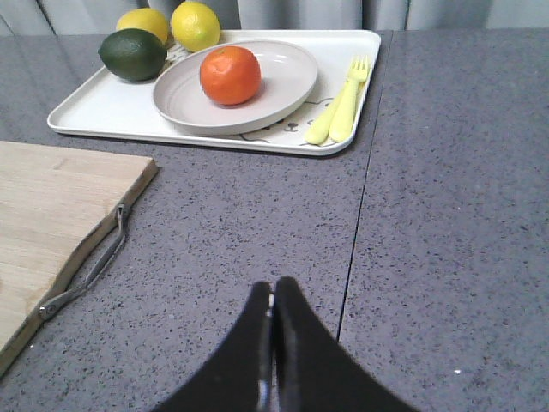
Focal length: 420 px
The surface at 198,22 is 6 cm above the countertop.
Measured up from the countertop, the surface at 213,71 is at 5 cm.
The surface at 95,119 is 0 cm above the countertop.
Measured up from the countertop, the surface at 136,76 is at 2 cm.
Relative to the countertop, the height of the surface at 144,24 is 5 cm.
